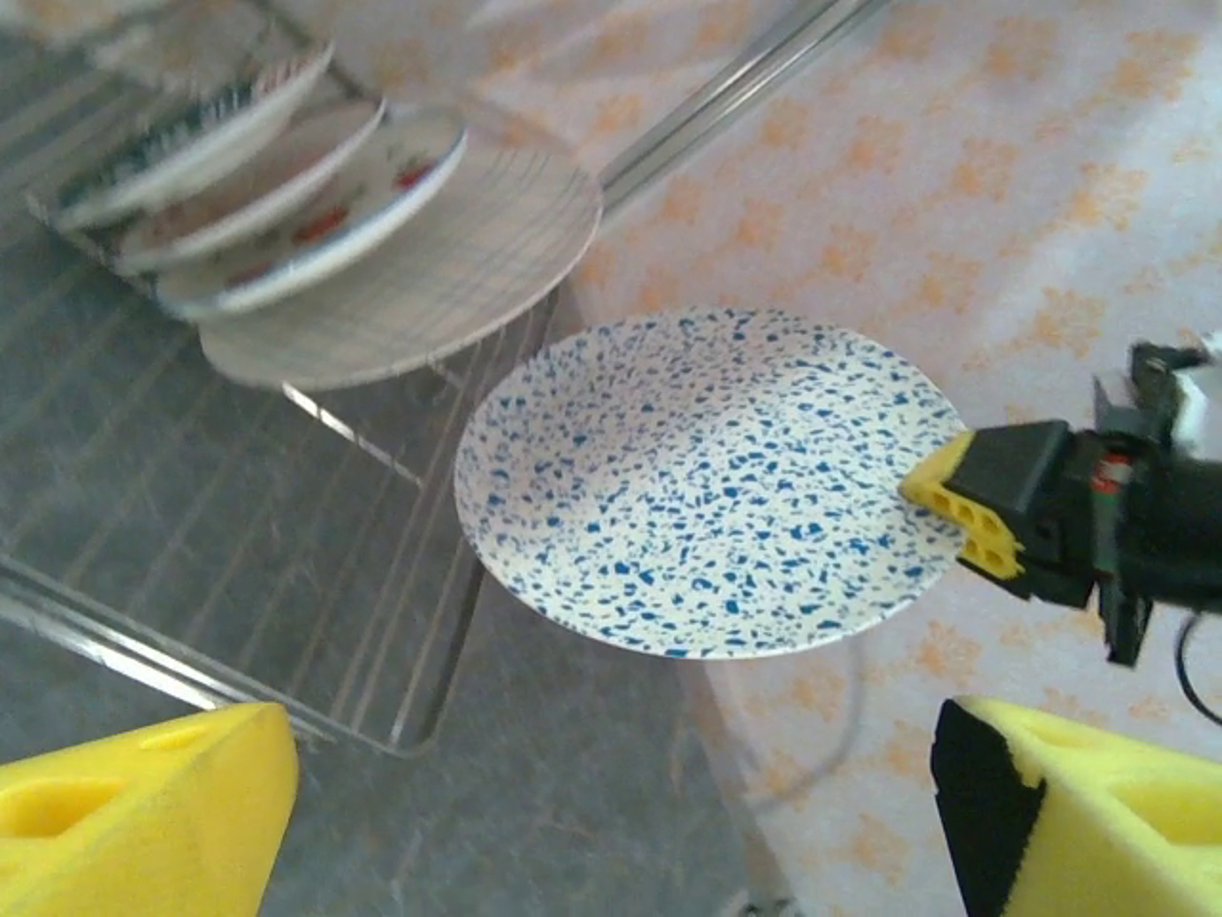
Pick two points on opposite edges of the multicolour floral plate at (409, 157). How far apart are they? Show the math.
Physical size ≈ 18.7 cm
Opposite edges: (185, 319), (465, 123)
Apparent size = √((465 - 185)² + (319 - 123)²) = 342 px
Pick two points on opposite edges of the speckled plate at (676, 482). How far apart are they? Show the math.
Physical size ≈ 21.3 cm
Opposite edges: (455, 484), (898, 484)
Apparent size = 898 - 455 = 443 px
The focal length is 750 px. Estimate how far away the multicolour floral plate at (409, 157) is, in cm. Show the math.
Distance from the camera = focal length × physical size / apparent size = 750 × 18.7 / 342 = 41.0 cm
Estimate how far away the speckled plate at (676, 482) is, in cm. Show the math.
Distance from the camera = focal length × physical size / apparent size = 750 × 21.3 / 443 = 36.1 cm
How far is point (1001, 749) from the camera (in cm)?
7.7
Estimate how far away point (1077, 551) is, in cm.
27.7
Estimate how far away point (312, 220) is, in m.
0.439
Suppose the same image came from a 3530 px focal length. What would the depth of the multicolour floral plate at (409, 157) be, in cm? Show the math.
Distance from the camera = focal length × physical size / apparent size = 3530 × 18.7 / 342 = 193.0 cm
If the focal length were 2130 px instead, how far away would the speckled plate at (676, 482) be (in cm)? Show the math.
Distance from the camera = focal length × physical size / apparent size = 2130 × 21.3 / 443 = 102.4 cm
